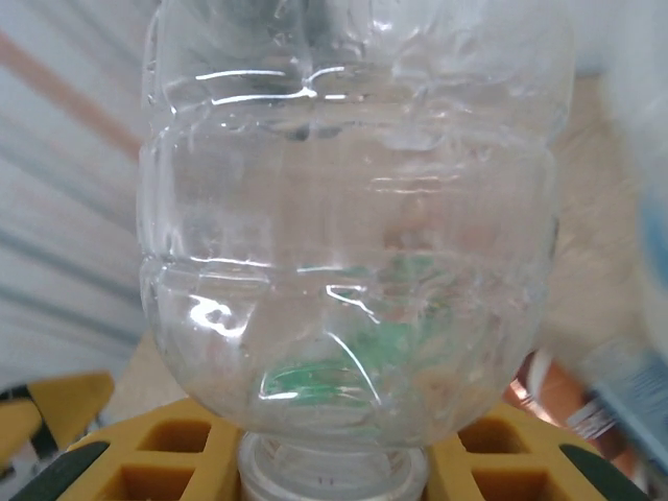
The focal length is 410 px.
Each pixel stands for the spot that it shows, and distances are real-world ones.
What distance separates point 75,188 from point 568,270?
2.312 ft

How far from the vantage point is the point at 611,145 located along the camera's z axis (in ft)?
1.52

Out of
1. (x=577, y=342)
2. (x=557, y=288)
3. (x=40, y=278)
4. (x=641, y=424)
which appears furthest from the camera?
(x=40, y=278)

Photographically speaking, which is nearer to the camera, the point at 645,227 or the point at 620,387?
the point at 620,387

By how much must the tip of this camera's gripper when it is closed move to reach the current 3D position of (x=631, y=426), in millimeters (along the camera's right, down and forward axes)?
(224, 99, 210)

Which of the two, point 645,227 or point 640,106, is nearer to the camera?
point 645,227

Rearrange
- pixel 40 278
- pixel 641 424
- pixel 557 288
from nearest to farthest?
1. pixel 641 424
2. pixel 557 288
3. pixel 40 278

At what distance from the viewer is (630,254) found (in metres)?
0.40

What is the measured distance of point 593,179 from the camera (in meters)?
0.46

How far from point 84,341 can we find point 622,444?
773 mm

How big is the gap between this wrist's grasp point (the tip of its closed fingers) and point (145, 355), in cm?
69.4

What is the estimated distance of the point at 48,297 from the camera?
26.03 inches

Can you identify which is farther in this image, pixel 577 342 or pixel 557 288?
pixel 557 288

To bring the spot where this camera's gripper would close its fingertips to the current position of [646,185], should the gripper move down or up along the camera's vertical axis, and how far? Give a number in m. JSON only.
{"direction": "up", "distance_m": 0.099}

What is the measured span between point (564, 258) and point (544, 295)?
5.1cm

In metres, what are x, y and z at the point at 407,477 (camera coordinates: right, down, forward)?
(0.011, 0.033, 0.058)

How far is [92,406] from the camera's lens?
32.0cm

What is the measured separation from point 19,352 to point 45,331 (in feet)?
0.15

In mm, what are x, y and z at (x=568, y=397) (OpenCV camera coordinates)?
(190, 120, 327)

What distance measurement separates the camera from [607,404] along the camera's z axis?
1.045ft

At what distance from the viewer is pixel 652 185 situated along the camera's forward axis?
0.42m

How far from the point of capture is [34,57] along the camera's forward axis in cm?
57.4

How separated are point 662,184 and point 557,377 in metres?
0.24

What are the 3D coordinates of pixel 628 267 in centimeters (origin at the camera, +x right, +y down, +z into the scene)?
(29.1, 1.9, 39.9)

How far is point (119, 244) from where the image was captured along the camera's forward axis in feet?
2.38

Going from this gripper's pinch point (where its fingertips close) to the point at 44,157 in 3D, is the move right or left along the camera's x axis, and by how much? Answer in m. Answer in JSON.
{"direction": "left", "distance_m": 0.431}

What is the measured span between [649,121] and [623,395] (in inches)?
12.55
